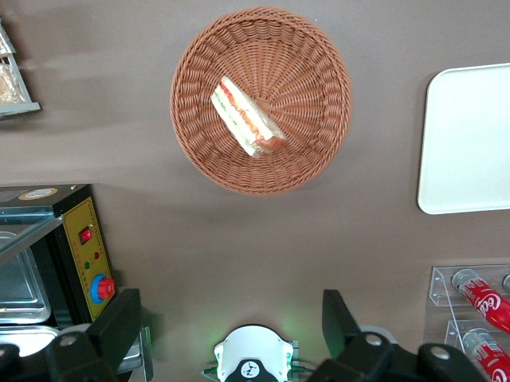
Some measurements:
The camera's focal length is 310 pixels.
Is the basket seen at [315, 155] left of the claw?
No

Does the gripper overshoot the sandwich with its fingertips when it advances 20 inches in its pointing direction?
Yes

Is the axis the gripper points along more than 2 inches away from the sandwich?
Yes

